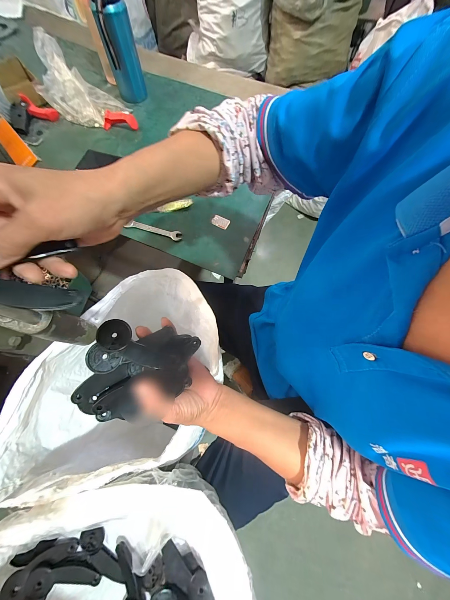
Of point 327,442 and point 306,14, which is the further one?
point 306,14

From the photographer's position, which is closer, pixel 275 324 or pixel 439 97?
pixel 439 97

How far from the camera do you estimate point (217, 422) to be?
272mm

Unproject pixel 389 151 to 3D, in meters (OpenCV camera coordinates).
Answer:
(0.127, -0.115, 0.169)

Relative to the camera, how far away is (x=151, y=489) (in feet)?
0.992

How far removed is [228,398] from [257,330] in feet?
0.618

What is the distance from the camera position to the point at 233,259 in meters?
0.493

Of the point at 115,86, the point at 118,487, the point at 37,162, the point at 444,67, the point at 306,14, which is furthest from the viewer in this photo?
the point at 306,14

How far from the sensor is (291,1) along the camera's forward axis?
0.789 metres

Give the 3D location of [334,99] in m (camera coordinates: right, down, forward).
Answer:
(0.091, -0.167, 0.182)

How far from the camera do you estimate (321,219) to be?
24.9cm

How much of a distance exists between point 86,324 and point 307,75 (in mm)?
1437

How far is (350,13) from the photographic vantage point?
0.815 m

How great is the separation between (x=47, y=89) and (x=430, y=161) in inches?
30.28

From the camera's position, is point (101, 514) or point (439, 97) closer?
point (439, 97)

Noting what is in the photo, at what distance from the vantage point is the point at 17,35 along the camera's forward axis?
0.563 meters

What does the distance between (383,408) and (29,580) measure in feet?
1.463

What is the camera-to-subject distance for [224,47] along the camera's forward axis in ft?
3.246

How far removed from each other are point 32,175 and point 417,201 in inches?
10.37

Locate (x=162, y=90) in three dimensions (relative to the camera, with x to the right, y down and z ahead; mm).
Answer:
(-182, -604, 631)

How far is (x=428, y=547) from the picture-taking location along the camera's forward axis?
6.96 inches

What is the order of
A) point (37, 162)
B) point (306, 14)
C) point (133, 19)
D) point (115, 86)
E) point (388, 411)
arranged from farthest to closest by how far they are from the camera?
point (133, 19) → point (306, 14) → point (115, 86) → point (37, 162) → point (388, 411)

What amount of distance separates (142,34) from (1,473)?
164.7cm
